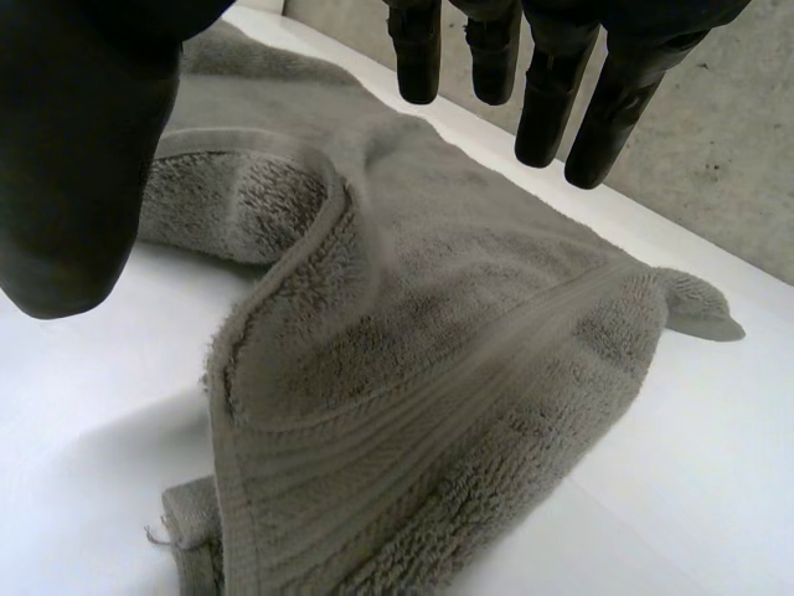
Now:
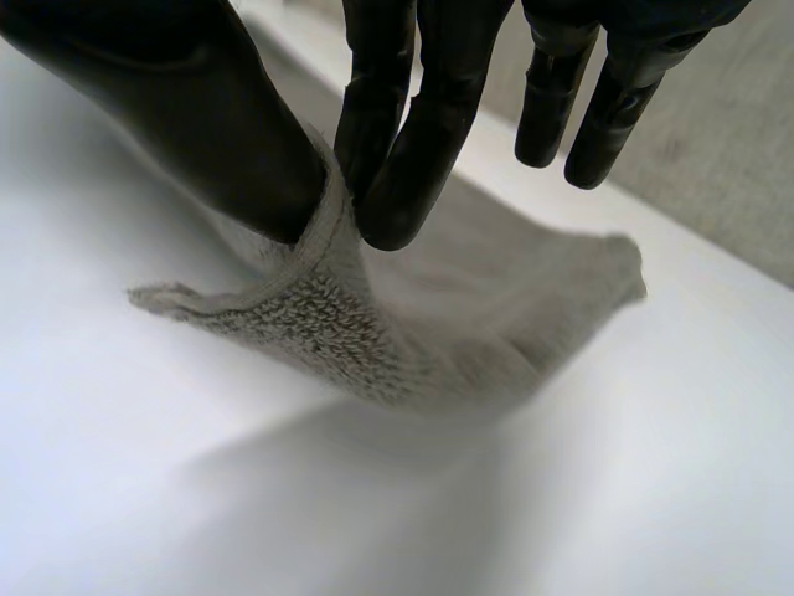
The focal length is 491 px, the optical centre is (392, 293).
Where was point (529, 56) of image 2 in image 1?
hidden
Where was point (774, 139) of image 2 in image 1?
out of view
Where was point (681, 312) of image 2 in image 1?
[762, 338]
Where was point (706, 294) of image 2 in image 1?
[775, 319]
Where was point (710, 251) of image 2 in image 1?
[757, 274]
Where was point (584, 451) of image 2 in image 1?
[739, 504]
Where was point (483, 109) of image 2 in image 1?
[503, 130]
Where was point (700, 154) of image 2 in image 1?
[741, 176]
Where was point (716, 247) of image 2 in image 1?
[760, 271]
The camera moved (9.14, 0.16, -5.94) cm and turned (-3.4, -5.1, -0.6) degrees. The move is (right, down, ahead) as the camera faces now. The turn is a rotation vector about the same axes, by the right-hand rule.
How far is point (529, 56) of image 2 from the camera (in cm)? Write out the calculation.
Match in image 1: hidden, so can't triangulate
Depth ≈ 68.5 cm
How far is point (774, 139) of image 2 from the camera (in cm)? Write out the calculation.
Match in image 1: out of view, so can't triangulate
Depth ≈ 53.0 cm
